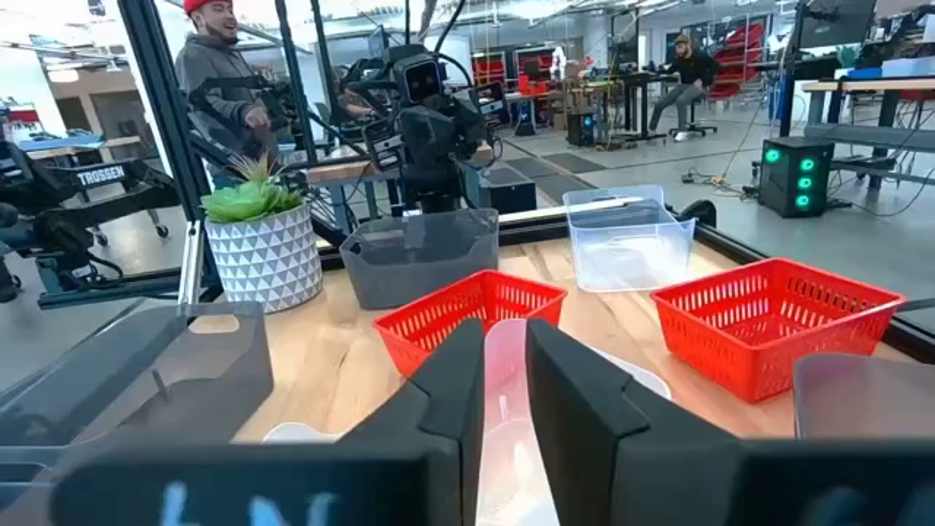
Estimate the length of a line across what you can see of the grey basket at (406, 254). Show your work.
Actual size ≈ 18.6 cm
Edges: (350, 272), (497, 236)
Apparent size = √((497 - 350)² + (272 - 236)²) = 151 px
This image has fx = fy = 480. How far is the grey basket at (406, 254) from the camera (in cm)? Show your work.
Distance from the camera = focal length · actual size / apparent size = 480 · 18.6 / 151 = 59.1 cm
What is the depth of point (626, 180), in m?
4.199
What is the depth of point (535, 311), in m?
0.429
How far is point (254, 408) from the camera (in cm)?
43.5
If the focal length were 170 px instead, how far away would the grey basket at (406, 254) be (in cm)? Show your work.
Distance from the camera = focal length · actual size / apparent size = 170 · 18.6 / 151 = 20.9 cm
